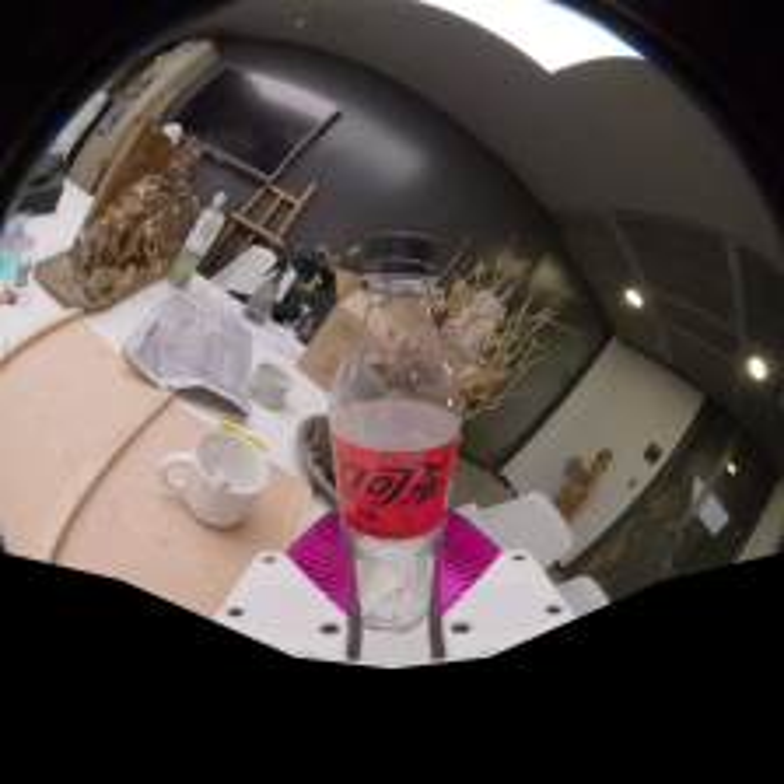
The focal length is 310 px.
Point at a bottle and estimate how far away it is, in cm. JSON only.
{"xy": [393, 397], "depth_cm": 9.1}
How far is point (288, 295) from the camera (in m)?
1.751
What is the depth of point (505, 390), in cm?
343.6
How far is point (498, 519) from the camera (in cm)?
126.4
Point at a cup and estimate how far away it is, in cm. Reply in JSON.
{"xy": [225, 498], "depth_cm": 25.8}
